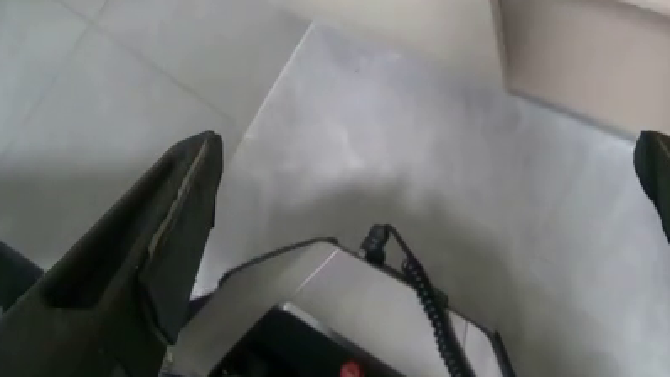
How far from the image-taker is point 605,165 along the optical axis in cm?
73.7

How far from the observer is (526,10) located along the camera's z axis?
0.52 meters

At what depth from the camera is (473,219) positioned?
0.83m

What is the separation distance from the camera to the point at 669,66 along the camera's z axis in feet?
1.52

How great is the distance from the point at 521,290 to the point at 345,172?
341 mm

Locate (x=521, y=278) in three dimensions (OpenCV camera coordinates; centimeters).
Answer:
(27.6, 13.3, 79.5)

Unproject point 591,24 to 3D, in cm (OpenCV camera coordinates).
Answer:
(24.5, -15.6, 49.2)

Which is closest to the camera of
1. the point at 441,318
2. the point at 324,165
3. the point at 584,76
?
the point at 584,76

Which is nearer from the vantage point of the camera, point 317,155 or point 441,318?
point 441,318

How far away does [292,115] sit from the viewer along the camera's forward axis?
38.91 inches

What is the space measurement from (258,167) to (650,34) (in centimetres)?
69.4

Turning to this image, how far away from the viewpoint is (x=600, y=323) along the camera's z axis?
0.74 metres

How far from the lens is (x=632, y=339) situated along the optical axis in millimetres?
724

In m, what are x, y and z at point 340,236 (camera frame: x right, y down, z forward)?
(0.013, 0.079, 0.925)

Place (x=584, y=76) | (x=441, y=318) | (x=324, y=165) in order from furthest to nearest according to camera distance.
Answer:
1. (x=324, y=165)
2. (x=441, y=318)
3. (x=584, y=76)

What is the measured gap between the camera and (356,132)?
3.062 ft

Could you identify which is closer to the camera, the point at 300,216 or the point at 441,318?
the point at 441,318

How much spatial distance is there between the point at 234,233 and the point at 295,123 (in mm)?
225

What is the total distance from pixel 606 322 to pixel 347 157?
47.3 centimetres

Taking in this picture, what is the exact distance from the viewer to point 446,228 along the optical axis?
2.798 ft

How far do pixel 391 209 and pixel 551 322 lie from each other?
297 millimetres

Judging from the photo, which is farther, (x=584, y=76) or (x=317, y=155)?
(x=317, y=155)

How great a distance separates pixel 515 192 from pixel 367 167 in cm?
24.8
